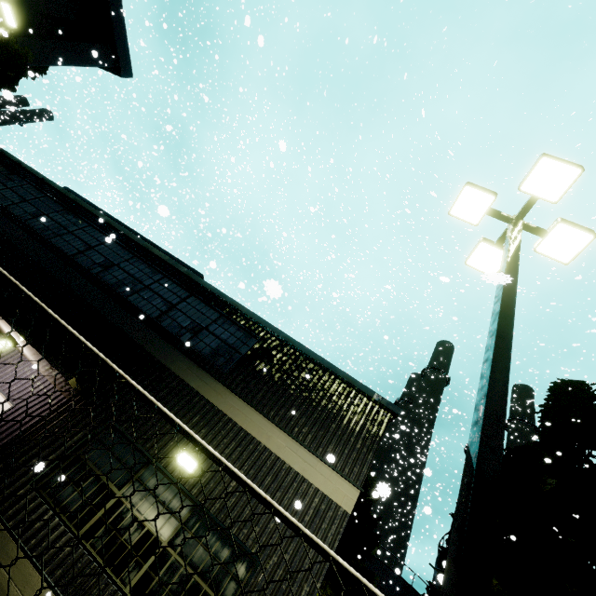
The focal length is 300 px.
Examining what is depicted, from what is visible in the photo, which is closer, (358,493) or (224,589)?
(224,589)

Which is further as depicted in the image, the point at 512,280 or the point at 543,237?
the point at 543,237

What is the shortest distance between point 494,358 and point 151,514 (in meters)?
6.11

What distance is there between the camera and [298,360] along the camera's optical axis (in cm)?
812

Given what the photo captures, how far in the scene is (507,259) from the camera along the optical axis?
4578 millimetres

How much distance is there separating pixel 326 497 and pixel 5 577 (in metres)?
5.12

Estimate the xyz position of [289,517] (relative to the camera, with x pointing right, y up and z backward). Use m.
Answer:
(-0.04, -0.94, -1.28)

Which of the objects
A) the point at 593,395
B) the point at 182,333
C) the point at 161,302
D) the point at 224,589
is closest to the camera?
the point at 224,589

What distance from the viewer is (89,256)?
9.62 metres

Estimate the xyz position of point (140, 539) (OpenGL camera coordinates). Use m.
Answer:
(-2.69, -4.11, -5.07)

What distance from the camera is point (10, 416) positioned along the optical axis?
762cm

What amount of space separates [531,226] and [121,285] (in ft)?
34.3

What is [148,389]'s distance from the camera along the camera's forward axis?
6.77m

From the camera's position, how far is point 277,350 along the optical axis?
324 inches

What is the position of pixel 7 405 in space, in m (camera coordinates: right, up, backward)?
(-7.62, -2.82, -7.82)

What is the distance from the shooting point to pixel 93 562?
15.3 ft

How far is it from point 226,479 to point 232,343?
3.39m

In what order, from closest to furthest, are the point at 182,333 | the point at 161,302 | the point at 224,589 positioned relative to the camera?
the point at 224,589
the point at 182,333
the point at 161,302

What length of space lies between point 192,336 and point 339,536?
5648mm

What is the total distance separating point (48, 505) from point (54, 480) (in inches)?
16.5

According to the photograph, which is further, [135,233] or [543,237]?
[135,233]

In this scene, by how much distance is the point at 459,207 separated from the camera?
6344 millimetres

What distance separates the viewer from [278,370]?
7793 mm
